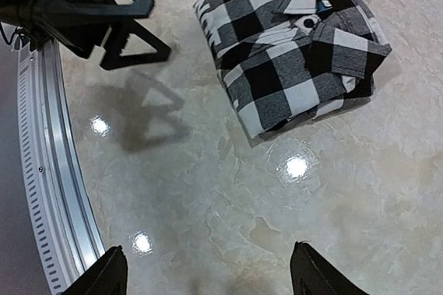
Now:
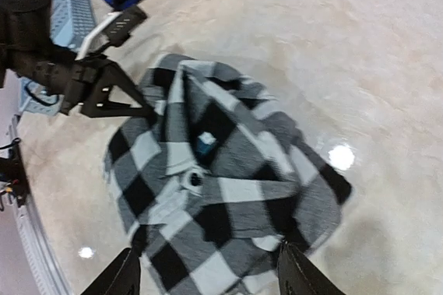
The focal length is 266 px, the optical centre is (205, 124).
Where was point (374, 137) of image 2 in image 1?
[404, 62]
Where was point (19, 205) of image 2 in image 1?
[31, 49]
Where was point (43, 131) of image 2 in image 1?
out of view
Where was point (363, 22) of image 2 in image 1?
[408, 6]
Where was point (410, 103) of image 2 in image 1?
[427, 56]
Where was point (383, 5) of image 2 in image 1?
[422, 4]
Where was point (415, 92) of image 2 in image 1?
[431, 52]
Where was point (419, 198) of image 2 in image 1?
[427, 107]
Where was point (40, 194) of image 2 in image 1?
hidden
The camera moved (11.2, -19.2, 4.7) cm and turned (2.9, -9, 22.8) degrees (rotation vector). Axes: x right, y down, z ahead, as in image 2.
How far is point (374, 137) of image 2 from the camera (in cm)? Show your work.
In image 1: (404, 62)
Lens distortion: too large to triangulate
Depth ≈ 20.8 cm
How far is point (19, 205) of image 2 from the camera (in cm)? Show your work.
In image 1: (31, 49)
Lens distortion: too large to triangulate
Depth ≈ 52.2 cm
